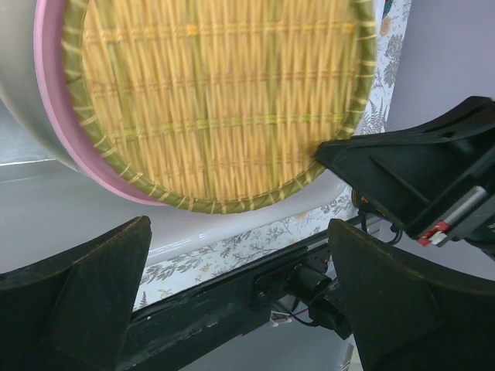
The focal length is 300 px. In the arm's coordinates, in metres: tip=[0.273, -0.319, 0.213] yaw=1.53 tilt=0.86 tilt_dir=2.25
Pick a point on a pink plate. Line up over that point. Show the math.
Pink plate: pixel (49, 17)
Where the gripper would land: (172, 189)
Gap right in the image: about -0.050 m
Gap up in the image: about 0.096 m
Image right, in the arm's axes = (cos(yaw), sin(yaw)) = (cos(1.53), sin(1.53)) = (0.041, 0.999)
Image up, in the arm's axes = (-sin(yaw), cos(yaw)) = (-0.999, 0.041)
Move = gap right * image right + gap up * image up = -0.050 * (0.041, 0.999) + 0.096 * (-0.999, 0.041) = (-0.098, -0.046) m
New position = tip + move = (0.273, -0.319) + (-0.098, -0.046) = (0.175, -0.365) m
Length of the move = sqrt((-0.098)^2 + (-0.046)^2) = 0.108 m
Already lined up (within 0.02 m)? 0.108 >= 0.02, so no
